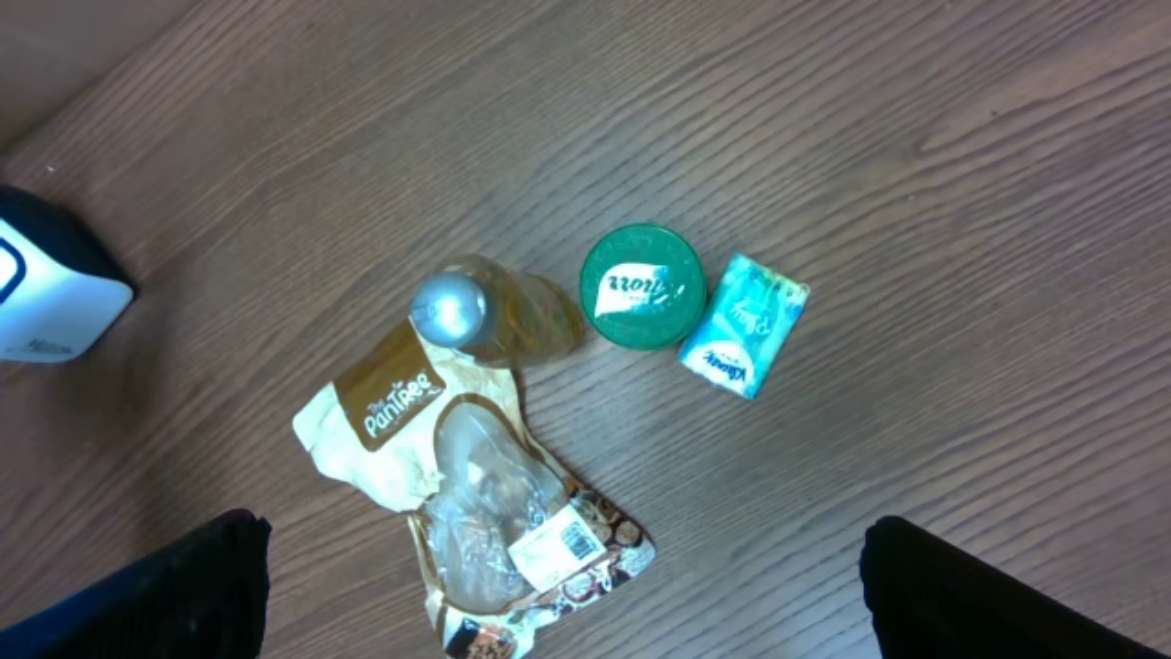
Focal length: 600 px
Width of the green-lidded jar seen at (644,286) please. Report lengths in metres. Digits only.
0.063

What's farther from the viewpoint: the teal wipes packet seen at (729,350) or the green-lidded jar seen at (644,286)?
teal wipes packet

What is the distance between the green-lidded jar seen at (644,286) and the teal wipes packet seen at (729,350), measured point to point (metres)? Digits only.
0.084

